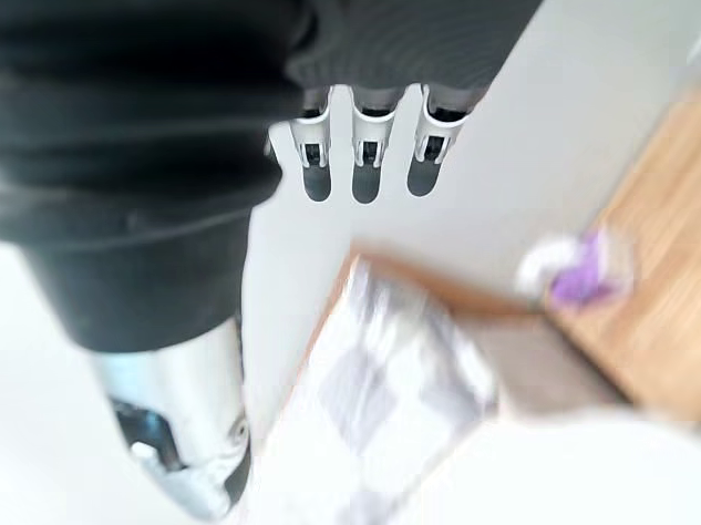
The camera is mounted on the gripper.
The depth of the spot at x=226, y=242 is 3 in.
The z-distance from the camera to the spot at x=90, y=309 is 2 in.
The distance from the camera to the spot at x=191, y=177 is 2 in.
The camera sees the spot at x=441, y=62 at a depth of 3 in.
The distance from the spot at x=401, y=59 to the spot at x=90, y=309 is 3 in.
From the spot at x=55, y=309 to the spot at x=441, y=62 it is 3 in.
